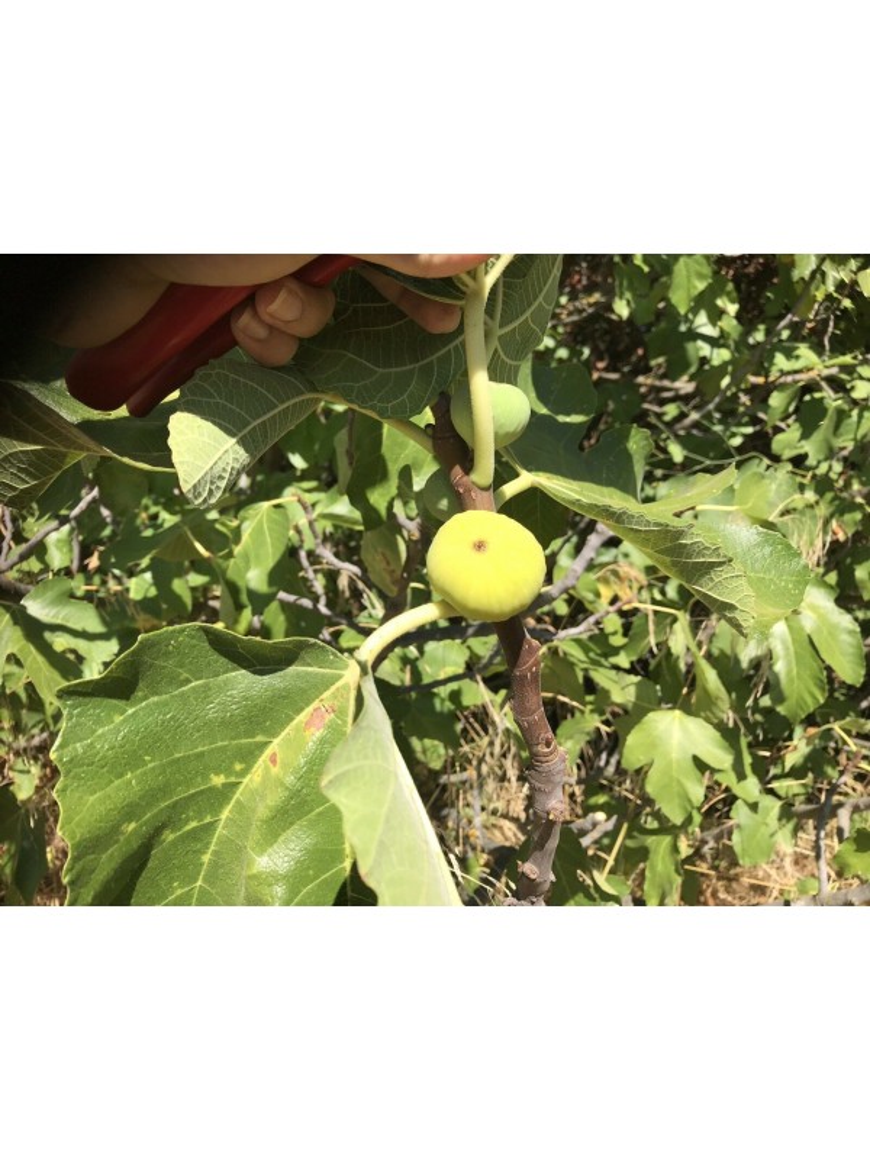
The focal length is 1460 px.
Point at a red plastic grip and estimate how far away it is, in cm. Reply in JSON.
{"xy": [171, 341], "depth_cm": 52.1}
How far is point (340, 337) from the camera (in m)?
0.521
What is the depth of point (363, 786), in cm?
42.8
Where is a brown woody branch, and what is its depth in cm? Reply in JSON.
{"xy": [521, 686], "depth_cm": 50.3}
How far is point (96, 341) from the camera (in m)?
0.518
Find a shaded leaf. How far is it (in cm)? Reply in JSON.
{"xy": [203, 773], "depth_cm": 49.8}
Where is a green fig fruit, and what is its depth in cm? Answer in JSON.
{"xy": [486, 566], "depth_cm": 45.7}
